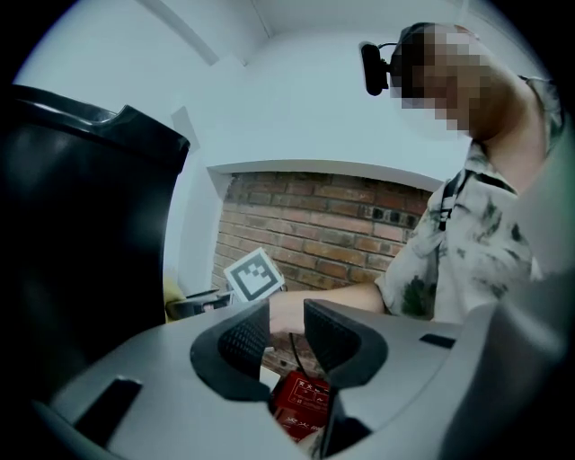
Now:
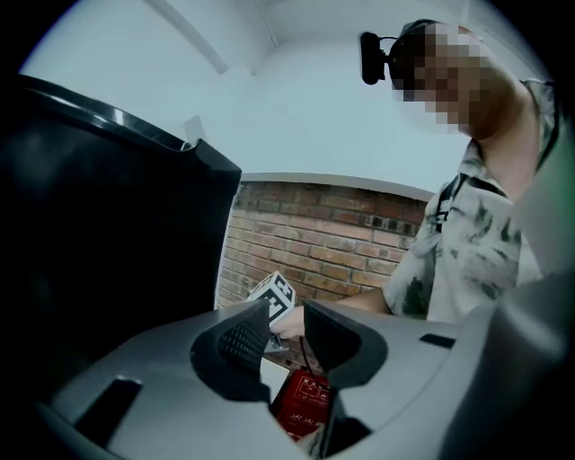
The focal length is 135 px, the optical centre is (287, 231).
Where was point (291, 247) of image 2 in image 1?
[284, 242]
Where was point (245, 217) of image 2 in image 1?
[236, 211]
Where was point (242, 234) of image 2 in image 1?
[233, 229]
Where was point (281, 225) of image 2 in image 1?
[273, 219]
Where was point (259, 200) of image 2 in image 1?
[250, 193]
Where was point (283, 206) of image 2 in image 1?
[275, 198]
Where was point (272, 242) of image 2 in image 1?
[264, 236]
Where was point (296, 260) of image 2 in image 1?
[290, 255]
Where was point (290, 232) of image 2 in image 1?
[283, 225]
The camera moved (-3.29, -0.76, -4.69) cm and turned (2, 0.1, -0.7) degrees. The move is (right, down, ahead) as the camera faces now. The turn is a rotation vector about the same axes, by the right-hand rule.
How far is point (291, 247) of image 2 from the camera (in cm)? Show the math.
In image 1: (284, 242)
Lens distortion: small
Without the rotation = (284, 242) rotated by (-2, -0.1, 0.7) degrees = (284, 247)
Disparity in x = 284 − 291 = -7 px, too small to triangulate
Estimated depth ≈ 61.5 cm
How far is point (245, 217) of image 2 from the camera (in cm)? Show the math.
In image 1: (236, 211)
Lens distortion: small
Without the rotation = (236, 211) rotated by (-2, -0.1, 0.7) degrees = (236, 215)
Disparity in x = 236 − 245 = -9 px, too small to triangulate
Estimated depth ≈ 72.2 cm
